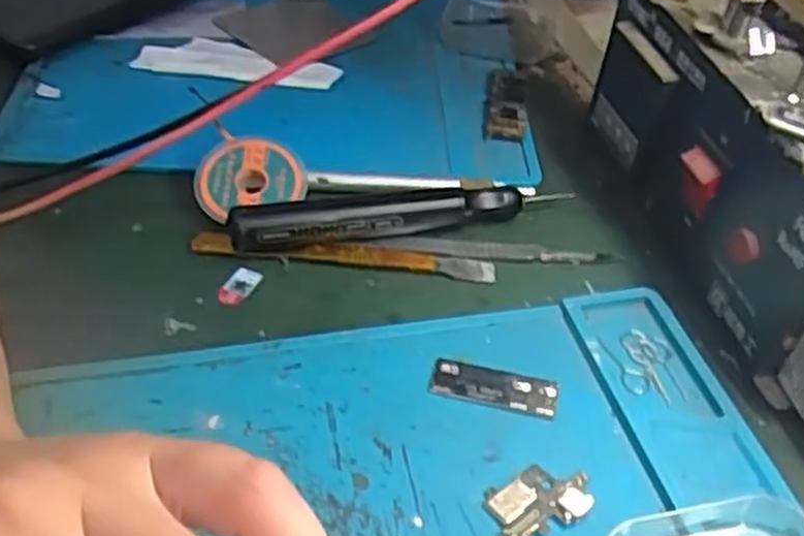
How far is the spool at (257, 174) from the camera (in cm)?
35.3
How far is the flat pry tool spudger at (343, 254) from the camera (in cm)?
33.8
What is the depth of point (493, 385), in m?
0.29
